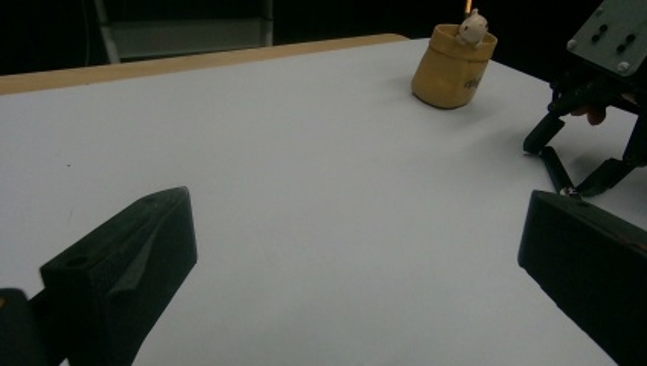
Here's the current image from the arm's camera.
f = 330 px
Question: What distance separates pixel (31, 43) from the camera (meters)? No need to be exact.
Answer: ~1.27 m.

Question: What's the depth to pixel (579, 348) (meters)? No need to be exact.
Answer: ~0.18 m.

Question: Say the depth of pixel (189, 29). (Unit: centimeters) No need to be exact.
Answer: ~159 cm.

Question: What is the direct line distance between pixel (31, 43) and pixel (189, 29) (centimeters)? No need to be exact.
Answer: ~61 cm.

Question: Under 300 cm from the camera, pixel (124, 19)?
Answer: Yep.

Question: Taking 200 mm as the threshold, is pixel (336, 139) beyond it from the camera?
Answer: Yep.

